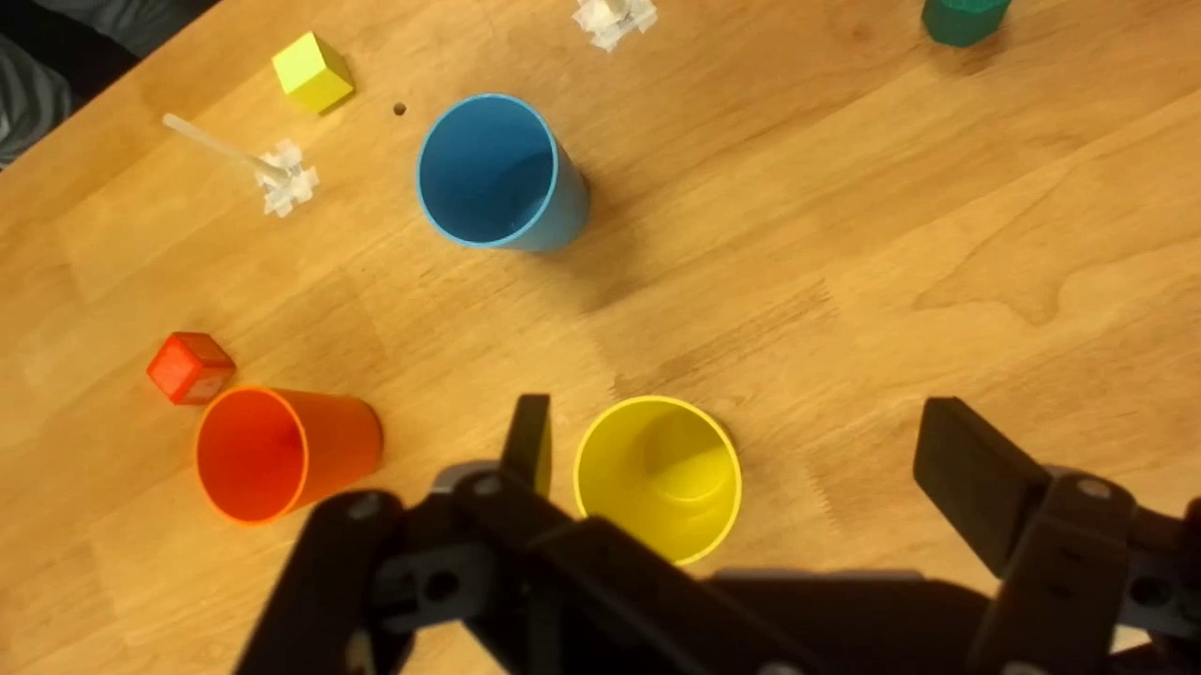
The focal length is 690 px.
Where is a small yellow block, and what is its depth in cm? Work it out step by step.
Position in the image: (313, 69)
Edge pixels: (286, 94), (340, 56)
Apparent size = √((340 - 286)² + (94 - 56)²) = 66 px
Actual size ≈ 4.3 cm
Distance = focal length · actual size / apparent size = 690 · 4.3 / 66 = 45.0 cm
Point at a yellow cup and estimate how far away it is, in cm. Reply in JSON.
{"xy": [661, 477], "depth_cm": 39.6}
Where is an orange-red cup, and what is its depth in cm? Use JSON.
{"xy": [272, 456], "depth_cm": 42.8}
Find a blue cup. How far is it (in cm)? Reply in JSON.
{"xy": [493, 173], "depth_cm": 40.5}
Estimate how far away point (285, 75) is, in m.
0.446
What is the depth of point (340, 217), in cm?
46.6
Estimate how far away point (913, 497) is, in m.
0.358
